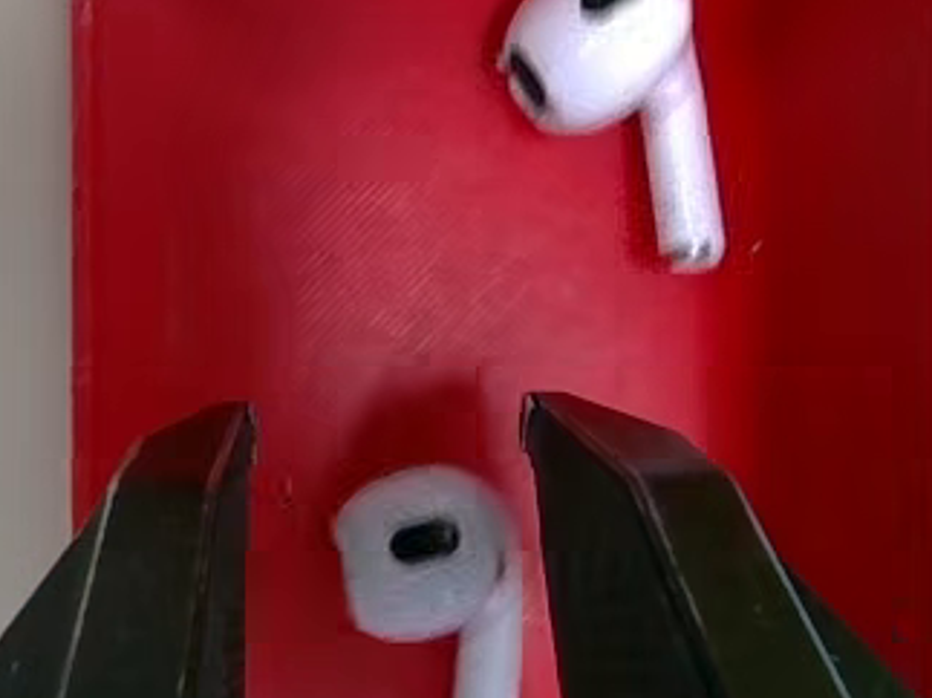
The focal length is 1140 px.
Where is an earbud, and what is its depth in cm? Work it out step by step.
Location: (598, 44)
Edges: (535, 121), (703, 98)
Span in pixels = √((703 − 535)² + (121 − 98)²) = 170 px
Physical span ≈ 1.9 cm
Depth = focal length × physical span / span in pixels = 1140 × 1.9 / 170 = 12.7 cm
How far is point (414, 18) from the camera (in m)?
0.124
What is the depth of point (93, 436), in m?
0.120
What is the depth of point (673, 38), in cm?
11.9
